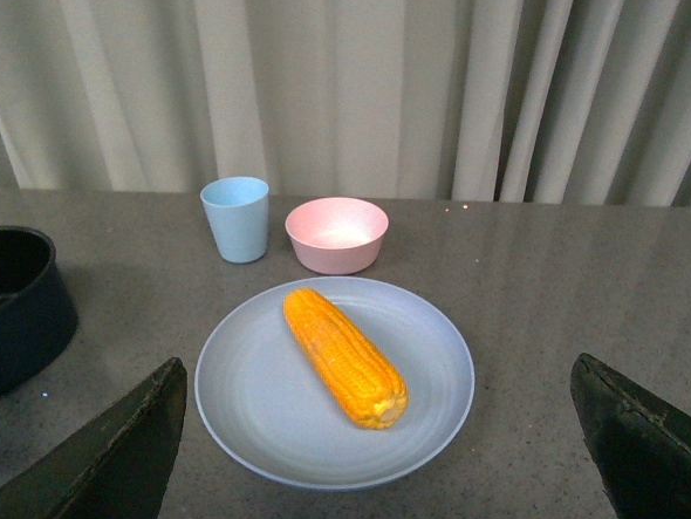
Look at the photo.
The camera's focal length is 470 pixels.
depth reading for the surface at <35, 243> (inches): 18.1
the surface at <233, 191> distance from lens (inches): 22.5
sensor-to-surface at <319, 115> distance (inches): 26.3
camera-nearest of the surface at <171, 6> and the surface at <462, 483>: surface at <462, 483>
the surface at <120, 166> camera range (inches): 28.1
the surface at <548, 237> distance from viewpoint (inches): 24.4
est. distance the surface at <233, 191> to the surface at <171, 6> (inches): 10.5
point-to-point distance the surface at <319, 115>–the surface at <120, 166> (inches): 12.6
